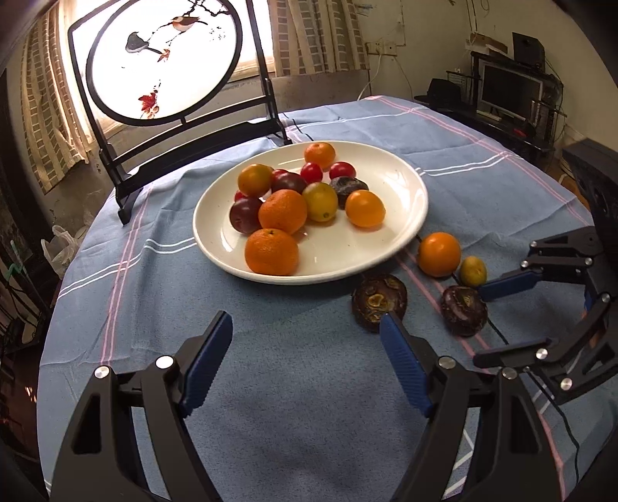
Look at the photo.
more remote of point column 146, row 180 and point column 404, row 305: point column 146, row 180
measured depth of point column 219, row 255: 20.6 centimetres
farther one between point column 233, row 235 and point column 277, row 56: point column 277, row 56
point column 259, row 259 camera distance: 17.6 centimetres
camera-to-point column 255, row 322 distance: 17.8 centimetres
